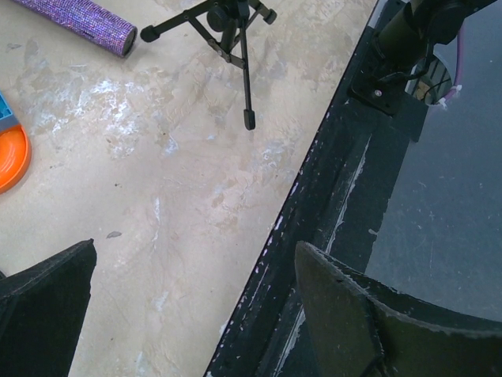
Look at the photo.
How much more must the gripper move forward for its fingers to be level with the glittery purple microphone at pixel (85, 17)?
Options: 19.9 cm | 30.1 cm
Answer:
30.1 cm
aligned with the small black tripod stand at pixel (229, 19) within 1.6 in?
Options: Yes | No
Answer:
Yes
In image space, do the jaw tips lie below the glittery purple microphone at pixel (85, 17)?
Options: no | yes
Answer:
yes
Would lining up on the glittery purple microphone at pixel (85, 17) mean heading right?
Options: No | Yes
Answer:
No
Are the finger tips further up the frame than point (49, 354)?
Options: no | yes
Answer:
yes
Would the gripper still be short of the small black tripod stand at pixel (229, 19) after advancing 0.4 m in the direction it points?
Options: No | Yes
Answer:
No
